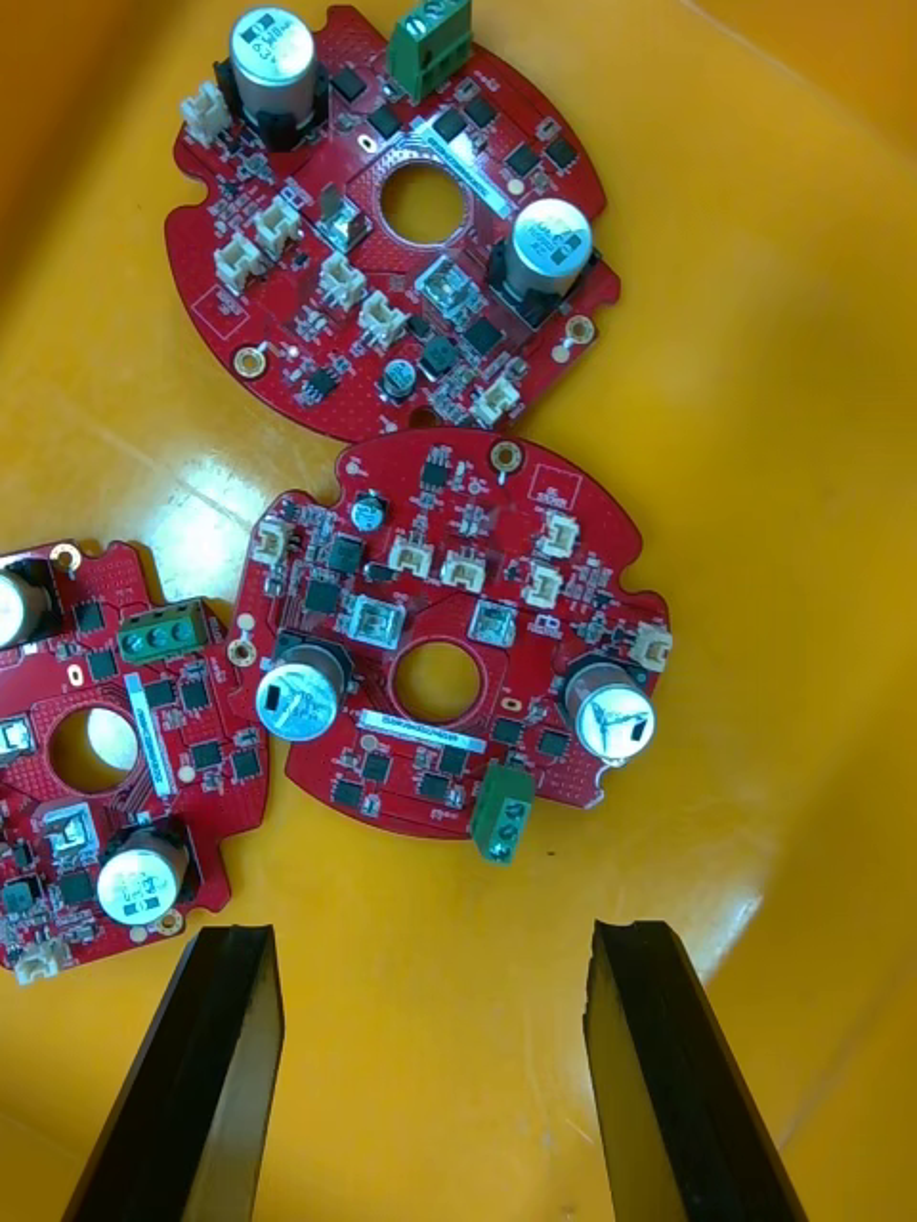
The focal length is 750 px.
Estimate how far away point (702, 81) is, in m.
0.162
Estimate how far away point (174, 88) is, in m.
0.161
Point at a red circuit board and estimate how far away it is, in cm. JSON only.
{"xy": [287, 316], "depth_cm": 15.2}
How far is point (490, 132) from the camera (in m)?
0.159
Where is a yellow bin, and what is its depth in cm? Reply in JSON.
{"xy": [755, 379], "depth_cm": 16.6}
